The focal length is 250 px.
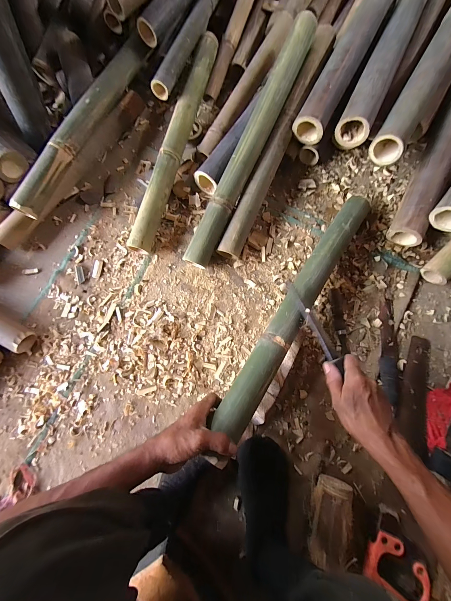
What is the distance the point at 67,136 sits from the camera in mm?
591

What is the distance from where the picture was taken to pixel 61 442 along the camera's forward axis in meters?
0.540

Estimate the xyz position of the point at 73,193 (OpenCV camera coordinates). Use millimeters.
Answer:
(-415, -294, 674)

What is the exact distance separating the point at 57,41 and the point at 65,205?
1.423ft

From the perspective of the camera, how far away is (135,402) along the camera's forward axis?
0.556 metres

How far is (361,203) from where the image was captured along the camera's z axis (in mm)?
589

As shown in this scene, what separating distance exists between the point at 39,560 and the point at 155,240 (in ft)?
1.908

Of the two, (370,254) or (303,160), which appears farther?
(303,160)

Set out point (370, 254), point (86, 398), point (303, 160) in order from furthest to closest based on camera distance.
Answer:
point (303, 160) → point (370, 254) → point (86, 398)

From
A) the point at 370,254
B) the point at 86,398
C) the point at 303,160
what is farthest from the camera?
the point at 303,160

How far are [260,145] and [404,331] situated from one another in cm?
55.8

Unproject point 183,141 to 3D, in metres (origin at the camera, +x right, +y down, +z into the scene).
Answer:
(-0.111, -0.417, 0.648)

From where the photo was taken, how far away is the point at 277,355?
456 millimetres

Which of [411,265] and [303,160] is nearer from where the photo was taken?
[411,265]

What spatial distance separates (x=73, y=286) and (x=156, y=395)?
0.343m

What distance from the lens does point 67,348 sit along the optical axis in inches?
23.03

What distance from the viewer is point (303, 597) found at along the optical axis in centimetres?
28.0

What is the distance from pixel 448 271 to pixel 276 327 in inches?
16.71

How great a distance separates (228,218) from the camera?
0.593 metres

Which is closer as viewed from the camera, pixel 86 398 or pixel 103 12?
pixel 86 398

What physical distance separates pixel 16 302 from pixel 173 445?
546 millimetres

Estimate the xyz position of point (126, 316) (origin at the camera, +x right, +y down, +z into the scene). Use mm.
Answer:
(-241, 39, 597)

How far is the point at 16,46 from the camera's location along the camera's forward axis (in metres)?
0.535
